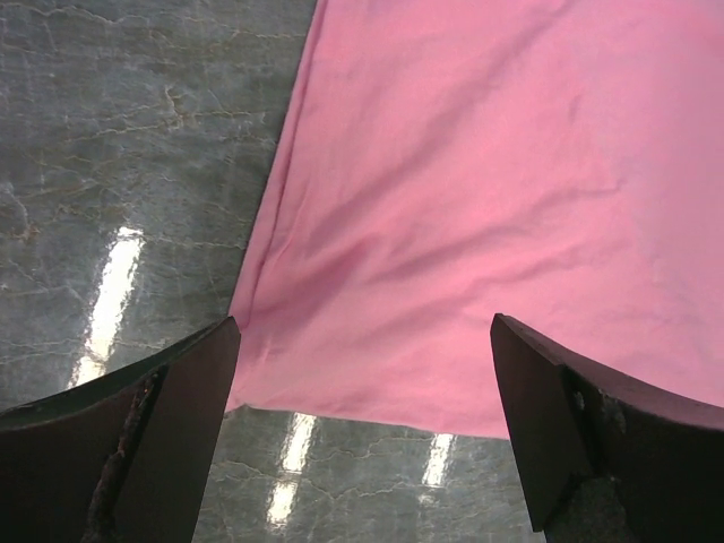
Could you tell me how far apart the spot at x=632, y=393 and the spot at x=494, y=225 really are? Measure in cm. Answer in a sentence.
My estimate is 22.8 cm.
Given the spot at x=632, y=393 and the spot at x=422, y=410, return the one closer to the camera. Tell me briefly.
Should be the spot at x=632, y=393.
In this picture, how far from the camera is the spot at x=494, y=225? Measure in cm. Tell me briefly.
Looks like 30.0 cm.
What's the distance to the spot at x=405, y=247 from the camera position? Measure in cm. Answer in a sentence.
The spot at x=405, y=247 sits about 27.6 cm away.
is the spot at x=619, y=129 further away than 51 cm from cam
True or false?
false
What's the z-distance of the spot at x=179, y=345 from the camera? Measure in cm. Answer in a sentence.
It's about 11.8 cm away.
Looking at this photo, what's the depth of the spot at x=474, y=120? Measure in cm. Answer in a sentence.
It's roughly 28.9 cm from the lens.
